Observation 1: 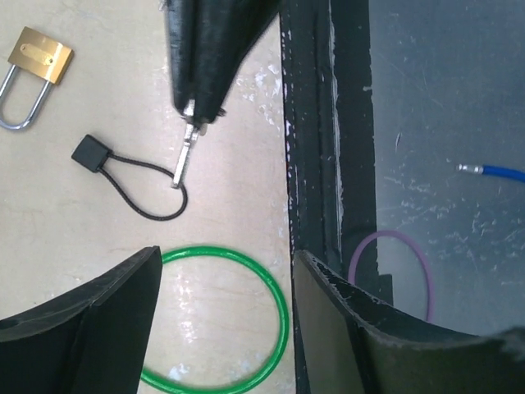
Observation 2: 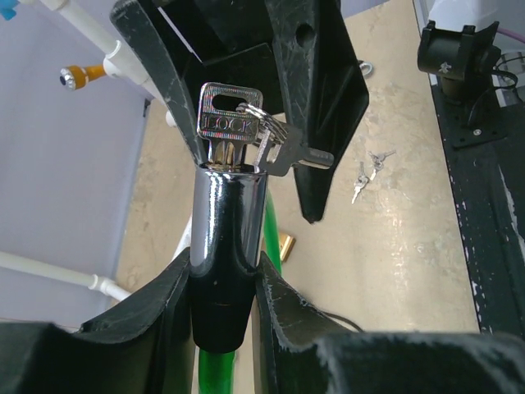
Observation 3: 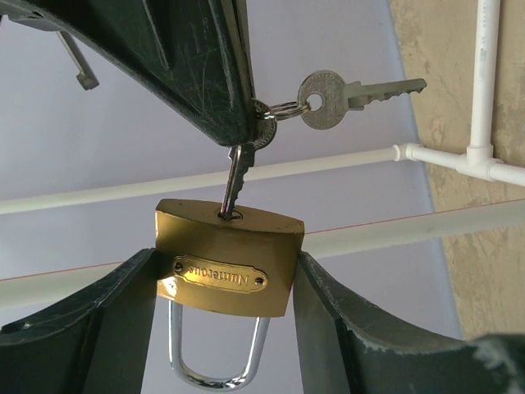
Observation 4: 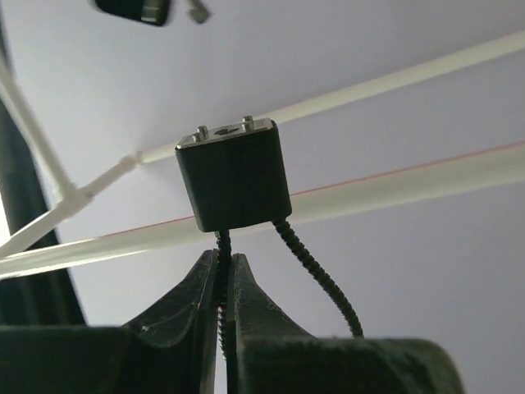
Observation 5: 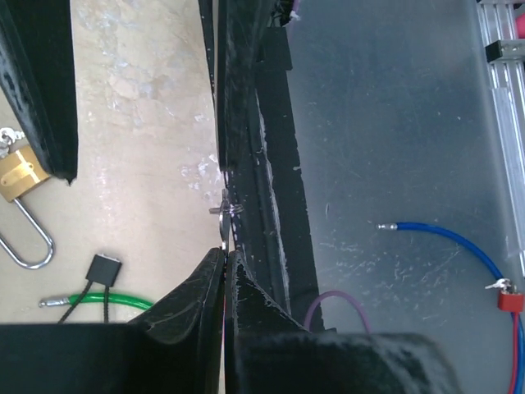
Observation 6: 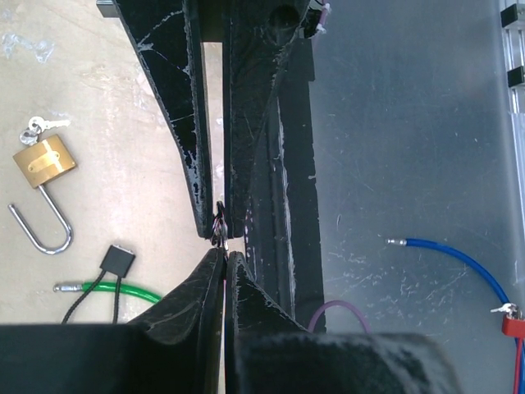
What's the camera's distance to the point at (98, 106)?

44.4 cm.

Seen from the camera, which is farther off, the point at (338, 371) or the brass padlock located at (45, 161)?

The brass padlock located at (45, 161).

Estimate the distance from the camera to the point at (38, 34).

42.8 cm.

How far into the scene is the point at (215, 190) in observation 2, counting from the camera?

9.7 cm.

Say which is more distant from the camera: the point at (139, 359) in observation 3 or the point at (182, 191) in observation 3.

The point at (182, 191) in observation 3.

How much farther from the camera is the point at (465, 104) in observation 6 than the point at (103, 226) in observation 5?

19.6 cm.

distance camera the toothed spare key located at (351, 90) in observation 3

12.2 cm.

